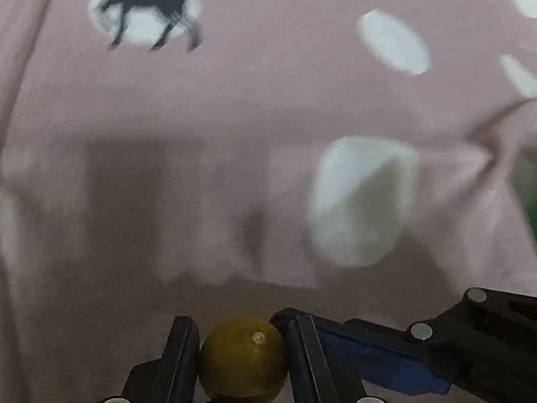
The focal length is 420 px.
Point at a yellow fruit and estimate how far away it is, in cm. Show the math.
Pixel: (243, 355)
Endpoints: (234, 398), (254, 317)
Size in pixels = √((254 − 234)² + (398 − 317)²) = 83 px
Actual size ≈ 2.4 cm
Distance from the camera = focal length × actual size / size in pixels = 420 × 2.4 / 83 = 12.1 cm
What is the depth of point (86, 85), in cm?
18.7
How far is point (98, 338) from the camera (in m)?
0.139
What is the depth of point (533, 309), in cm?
11.5
